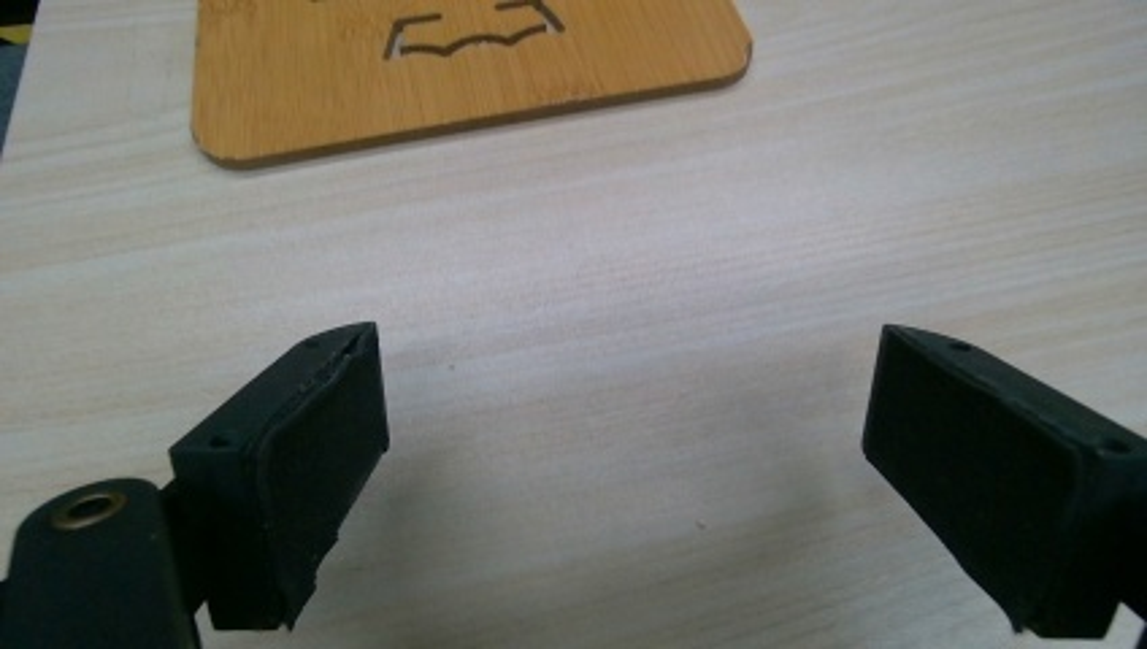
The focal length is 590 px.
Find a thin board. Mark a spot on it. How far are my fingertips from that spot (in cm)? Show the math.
Where the fingertips would meet: pixel (623, 363), depth ≈ 11.4 cm
Thin board: pixel (328, 74), depth ≈ 15.1 cm
Ahead = object depth - fingertip depth = 15.1 - 11.4 = 3.7 cm
Right of the fingertips ≈ -7.3 cm
Down from the fingertips ≈ -7.2 cm
Distance = √(ahead² + right² + down²) = √(3.7² + (-7.3)² + (-7.2)²) = 10.9 cm
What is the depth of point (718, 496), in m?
0.108
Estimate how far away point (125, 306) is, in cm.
12.3
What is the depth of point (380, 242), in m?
0.130
